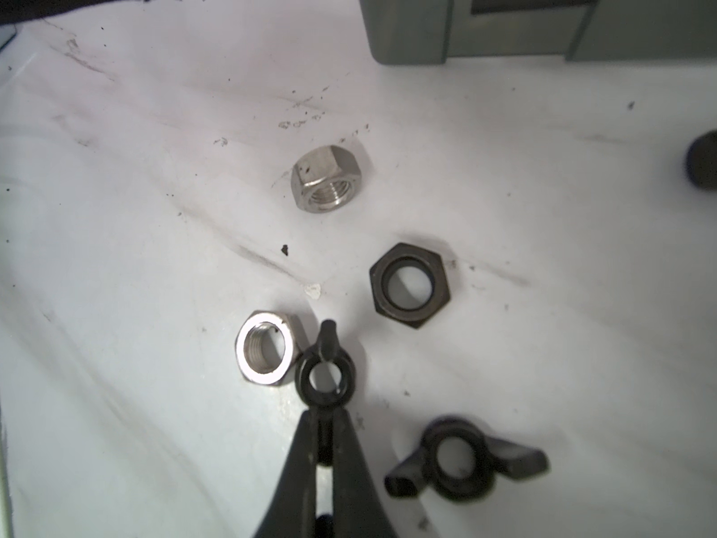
distance camera to the spot at pixel (89, 519): 0.118m
the spot at pixel (321, 210) minus the spot at pixel (537, 469) depth: 0.032m
measured depth of the spot at pixel (104, 28): 0.183m
depth to the spot at pixel (251, 20): 0.154m
